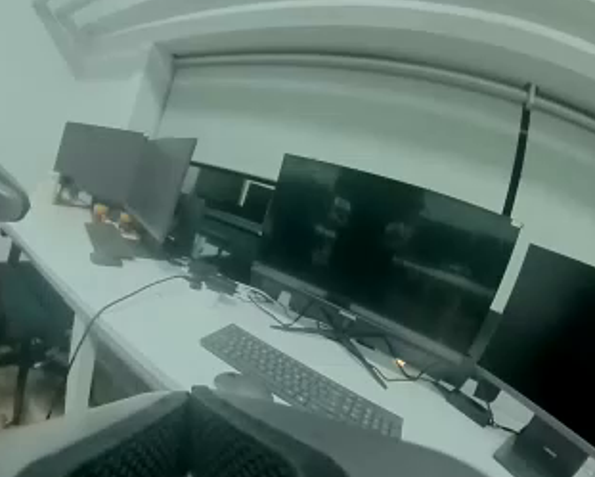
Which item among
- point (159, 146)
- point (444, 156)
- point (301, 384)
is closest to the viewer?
point (301, 384)

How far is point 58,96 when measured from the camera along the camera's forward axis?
4.896ft

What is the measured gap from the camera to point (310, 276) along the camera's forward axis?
815 millimetres

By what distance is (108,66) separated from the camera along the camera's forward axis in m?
1.482

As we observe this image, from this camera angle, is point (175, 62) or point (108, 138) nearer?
point (108, 138)

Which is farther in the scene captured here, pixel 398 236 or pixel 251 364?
pixel 398 236

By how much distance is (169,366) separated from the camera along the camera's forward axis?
44.0 cm

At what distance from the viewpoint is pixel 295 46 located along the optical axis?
1.239 m

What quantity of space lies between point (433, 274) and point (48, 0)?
8.281 ft

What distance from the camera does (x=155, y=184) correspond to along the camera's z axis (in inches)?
35.77

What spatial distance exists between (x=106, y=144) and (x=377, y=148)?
126.0 centimetres

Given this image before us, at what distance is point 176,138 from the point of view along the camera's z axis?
866 mm

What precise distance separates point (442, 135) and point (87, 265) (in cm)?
133.5

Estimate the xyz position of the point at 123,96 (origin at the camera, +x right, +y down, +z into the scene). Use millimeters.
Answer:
(-981, -882, 1411)

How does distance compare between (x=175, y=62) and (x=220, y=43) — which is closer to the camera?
(x=220, y=43)

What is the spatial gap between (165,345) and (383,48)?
1.302 meters

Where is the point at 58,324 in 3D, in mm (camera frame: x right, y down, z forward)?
(-858, 332, 792)

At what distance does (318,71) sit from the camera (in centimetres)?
128.2

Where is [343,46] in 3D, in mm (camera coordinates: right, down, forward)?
(240, -804, 1165)

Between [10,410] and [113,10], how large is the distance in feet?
7.684

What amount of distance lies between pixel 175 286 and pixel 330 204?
1.631 feet

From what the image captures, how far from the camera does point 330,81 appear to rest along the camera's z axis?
126.5cm

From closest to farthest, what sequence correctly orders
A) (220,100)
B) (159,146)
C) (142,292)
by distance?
(142,292) < (159,146) < (220,100)
